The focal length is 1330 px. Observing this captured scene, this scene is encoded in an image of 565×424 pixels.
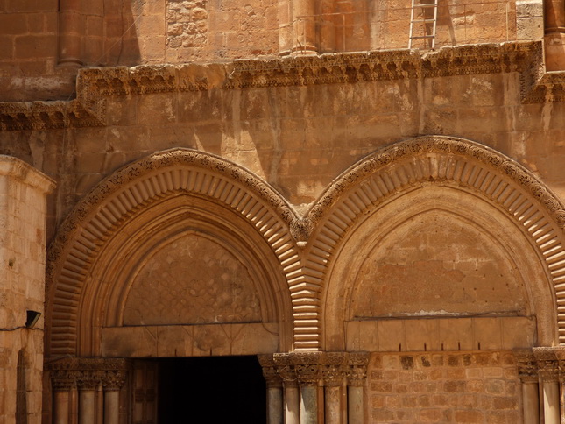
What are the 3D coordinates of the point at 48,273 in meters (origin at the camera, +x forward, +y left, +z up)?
(17.44, 3.07, -0.81)

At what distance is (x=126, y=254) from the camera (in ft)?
58.5

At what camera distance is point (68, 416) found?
17.3 m

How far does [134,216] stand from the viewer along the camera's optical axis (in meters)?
17.6

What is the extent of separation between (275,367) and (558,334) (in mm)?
3618

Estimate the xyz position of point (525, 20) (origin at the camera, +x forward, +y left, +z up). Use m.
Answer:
(17.02, -3.10, 2.45)

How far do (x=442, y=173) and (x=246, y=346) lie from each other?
11.2ft

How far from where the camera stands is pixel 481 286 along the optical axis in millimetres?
17062

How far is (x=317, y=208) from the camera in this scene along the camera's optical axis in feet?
55.7

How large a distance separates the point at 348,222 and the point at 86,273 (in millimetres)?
3545

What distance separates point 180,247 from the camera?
17875 millimetres

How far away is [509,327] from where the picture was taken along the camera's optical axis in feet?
55.1

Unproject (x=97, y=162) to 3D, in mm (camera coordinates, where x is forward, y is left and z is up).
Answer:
(17688, 2458, 658)

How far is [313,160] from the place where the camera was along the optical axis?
17.2 metres

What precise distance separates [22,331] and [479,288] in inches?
228

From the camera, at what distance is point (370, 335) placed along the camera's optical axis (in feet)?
56.1

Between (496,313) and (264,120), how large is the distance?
389 cm

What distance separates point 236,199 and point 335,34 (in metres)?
2.57
